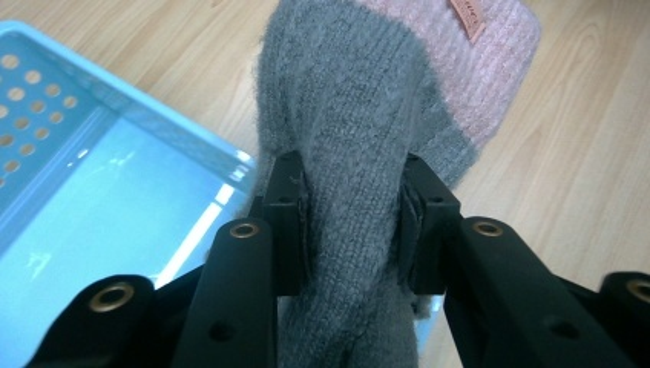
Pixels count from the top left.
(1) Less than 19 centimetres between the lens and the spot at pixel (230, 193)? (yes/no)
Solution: no
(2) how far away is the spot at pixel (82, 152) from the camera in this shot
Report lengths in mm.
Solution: 261 millimetres
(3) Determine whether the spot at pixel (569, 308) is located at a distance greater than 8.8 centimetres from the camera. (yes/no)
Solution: no
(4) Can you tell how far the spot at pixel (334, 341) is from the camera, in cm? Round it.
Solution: 8 centimetres
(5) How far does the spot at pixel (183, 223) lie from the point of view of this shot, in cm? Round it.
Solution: 25 centimetres
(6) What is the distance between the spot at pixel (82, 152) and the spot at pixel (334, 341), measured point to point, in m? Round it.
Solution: 0.27 metres
